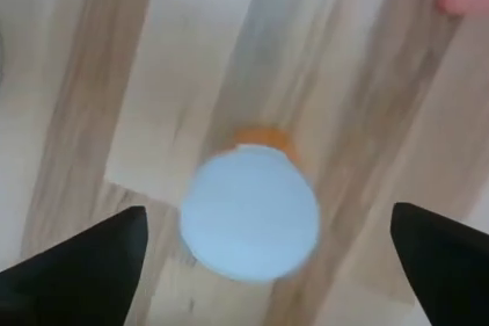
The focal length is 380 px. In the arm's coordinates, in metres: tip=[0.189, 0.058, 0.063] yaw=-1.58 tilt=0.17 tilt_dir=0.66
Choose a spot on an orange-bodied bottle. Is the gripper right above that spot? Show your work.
Orange-bodied bottle: at (249, 212)
Spot straight below the gripper: (267, 216)
Error right in the image ≈ -0.006 m
Error up in the image ≈ 0.001 m
Image right, in the arm's axes = (cos(yaw), sin(yaw)) = (cos(-1.58), sin(-1.58)) = (-0.009, -1.000)
Image up, in the arm's axes = (-sin(yaw), cos(yaw)) = (1.000, -0.009)
Move = error right × image right + error up × image up = -0.006 × (-0.009, -1.000) + 0.001 × (1.000, -0.009) = (0.001, 0.006) m
Goal = tip + move = (0.189, 0.058) + (0.001, 0.006) = (0.190, 0.064) m
Length of the move = √(0.001² + 0.006²) = 0.006 m
Lined up (within 0.02 m)? 0.006 < 0.02, so yes
